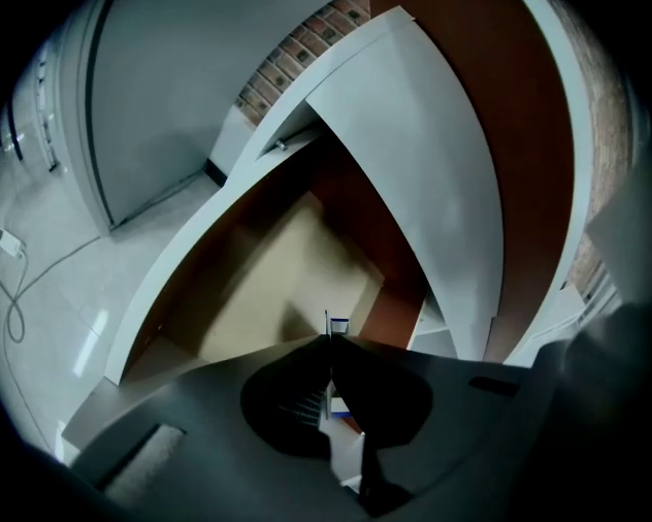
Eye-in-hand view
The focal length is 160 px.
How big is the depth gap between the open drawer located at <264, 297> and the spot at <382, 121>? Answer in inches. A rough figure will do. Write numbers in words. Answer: five inches
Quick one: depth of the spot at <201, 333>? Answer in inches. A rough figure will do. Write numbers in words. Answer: six inches
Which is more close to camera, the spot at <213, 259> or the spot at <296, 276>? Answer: the spot at <213, 259>
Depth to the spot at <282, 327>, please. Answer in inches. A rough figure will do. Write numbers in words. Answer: eight inches
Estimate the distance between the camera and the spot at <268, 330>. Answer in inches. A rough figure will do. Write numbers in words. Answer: seven inches
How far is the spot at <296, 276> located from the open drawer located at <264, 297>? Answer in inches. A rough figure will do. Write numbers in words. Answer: two inches
